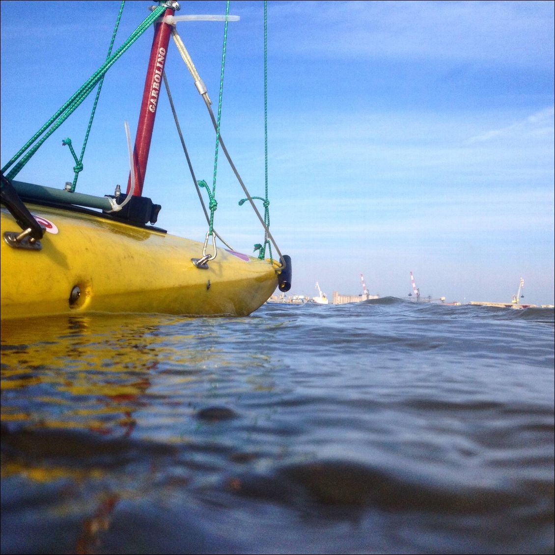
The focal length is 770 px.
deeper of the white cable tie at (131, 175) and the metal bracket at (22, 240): white cable tie
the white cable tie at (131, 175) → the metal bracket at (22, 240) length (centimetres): 36.1
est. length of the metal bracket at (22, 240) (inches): 2.7
